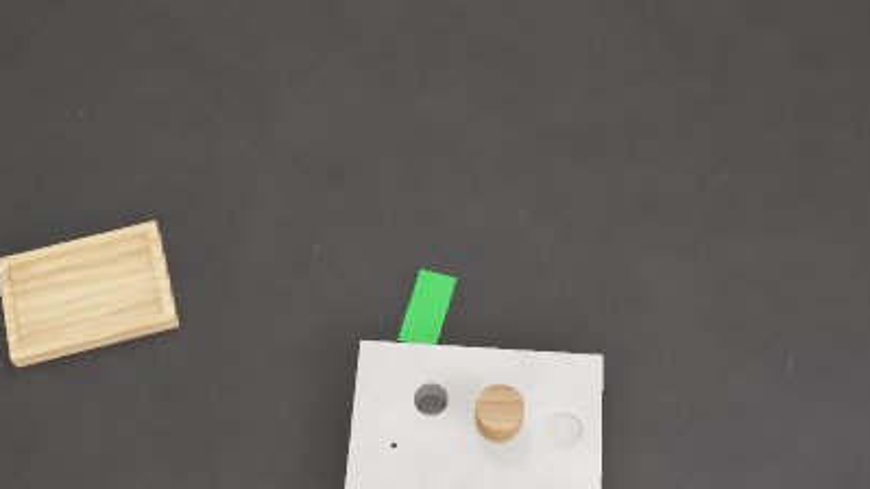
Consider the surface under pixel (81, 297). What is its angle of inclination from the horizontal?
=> ~0°
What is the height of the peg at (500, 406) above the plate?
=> ~32 millimeters
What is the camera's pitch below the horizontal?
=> ~63°
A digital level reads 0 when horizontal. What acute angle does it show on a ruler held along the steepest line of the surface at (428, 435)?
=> ~0°
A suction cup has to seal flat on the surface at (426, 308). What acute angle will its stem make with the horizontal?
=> ~90°
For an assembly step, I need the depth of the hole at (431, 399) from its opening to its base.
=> ~27 millimeters
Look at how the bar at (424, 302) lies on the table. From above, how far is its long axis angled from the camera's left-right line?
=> ~74°
